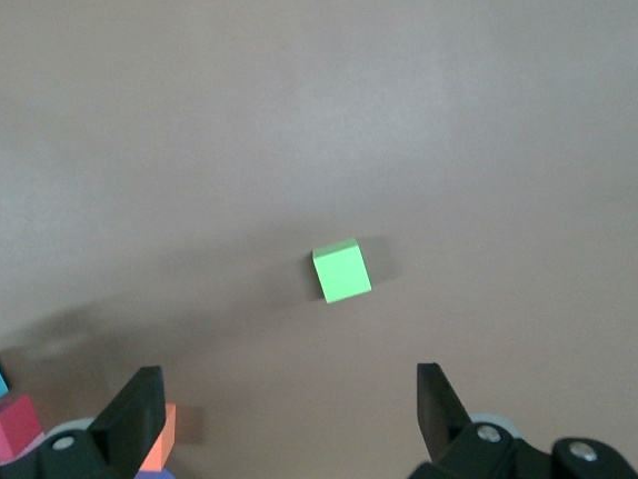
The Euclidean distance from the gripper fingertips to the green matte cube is 384 mm.
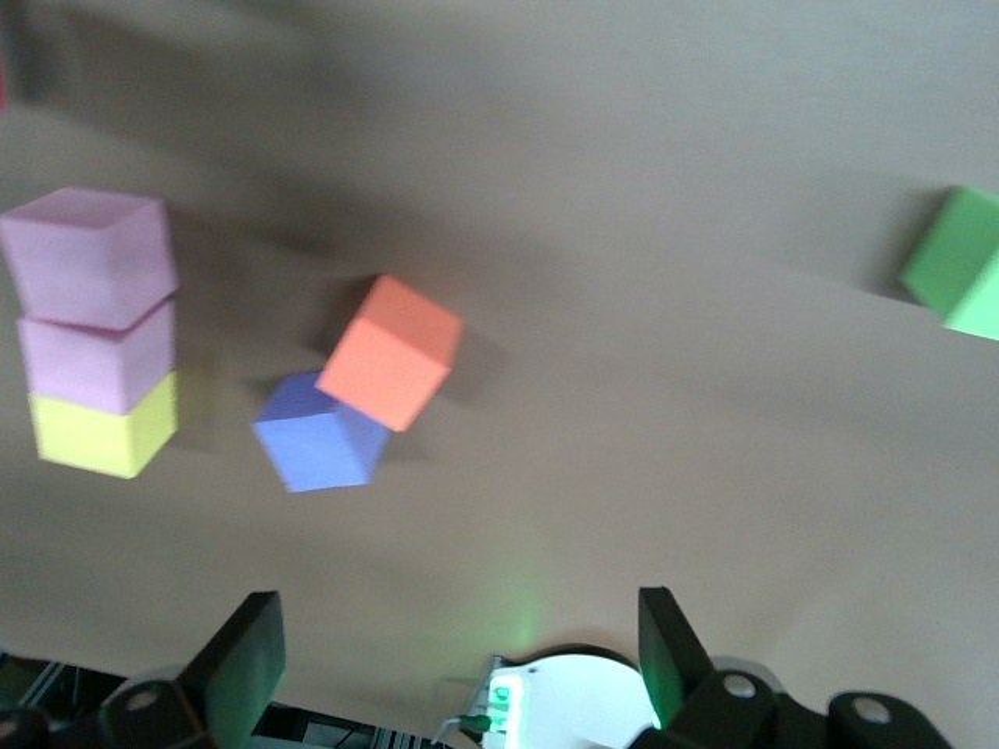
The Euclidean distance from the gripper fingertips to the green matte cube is 321 mm.
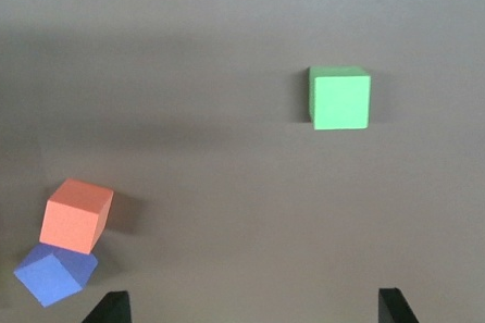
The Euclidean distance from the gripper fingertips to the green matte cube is 332 mm.
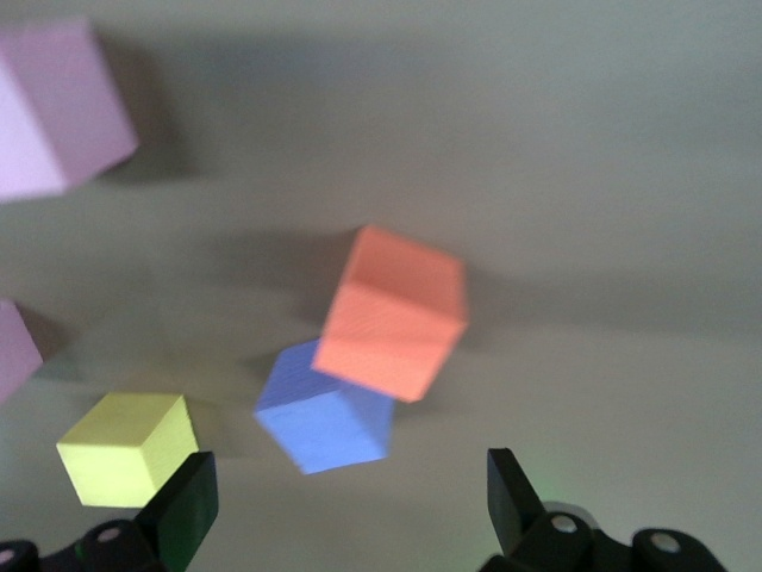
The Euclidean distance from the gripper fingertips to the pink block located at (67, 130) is 191 mm.
